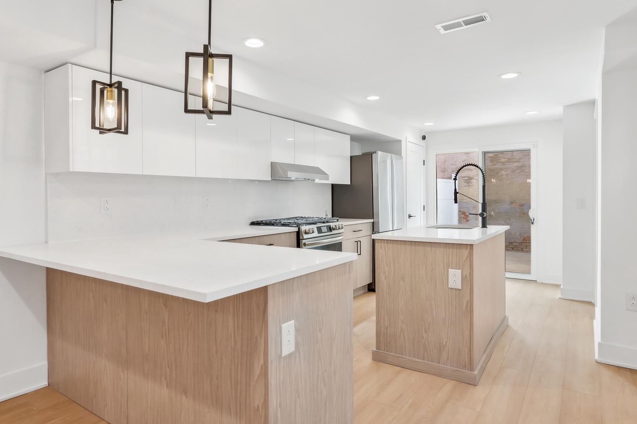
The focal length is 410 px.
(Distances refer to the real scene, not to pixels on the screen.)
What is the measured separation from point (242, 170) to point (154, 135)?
3.08ft

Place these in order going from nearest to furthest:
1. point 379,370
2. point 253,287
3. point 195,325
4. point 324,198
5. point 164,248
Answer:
point 253,287
point 195,325
point 164,248
point 379,370
point 324,198

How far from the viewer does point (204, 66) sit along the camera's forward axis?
5.11 feet

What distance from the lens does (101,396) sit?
214 cm

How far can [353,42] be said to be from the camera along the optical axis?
2817 millimetres

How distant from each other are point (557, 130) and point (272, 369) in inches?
220

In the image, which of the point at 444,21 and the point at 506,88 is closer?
the point at 444,21

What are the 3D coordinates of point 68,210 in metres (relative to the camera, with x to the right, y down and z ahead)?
(-1.67, -0.01, 2.65)

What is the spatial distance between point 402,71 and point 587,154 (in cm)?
261

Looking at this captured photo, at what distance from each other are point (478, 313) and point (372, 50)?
1.96m

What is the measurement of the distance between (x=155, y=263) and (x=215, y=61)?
1715 mm

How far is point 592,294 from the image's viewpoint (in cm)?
471

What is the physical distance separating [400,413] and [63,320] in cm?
202

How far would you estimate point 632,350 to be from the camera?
284 centimetres

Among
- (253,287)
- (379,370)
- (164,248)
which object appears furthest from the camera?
(379,370)

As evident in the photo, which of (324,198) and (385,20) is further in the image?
(324,198)

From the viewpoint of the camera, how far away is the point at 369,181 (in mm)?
5166

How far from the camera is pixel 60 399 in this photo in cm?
238

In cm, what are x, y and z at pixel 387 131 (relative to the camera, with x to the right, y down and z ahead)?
(90, -107, 537)

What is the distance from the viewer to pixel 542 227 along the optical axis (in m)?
5.70

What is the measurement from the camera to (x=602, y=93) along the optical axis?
2.90m

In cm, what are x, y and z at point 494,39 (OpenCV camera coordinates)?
(119, -117, 277)
